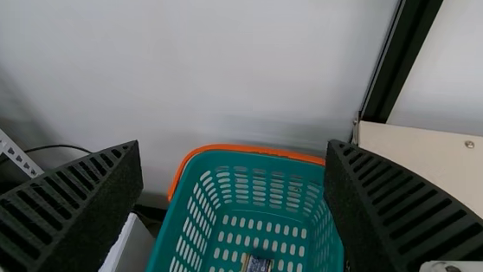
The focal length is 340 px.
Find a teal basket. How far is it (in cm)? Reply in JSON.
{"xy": [240, 204], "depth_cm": 71.5}
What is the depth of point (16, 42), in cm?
64.2
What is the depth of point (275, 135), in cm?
74.1
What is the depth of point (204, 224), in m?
0.642
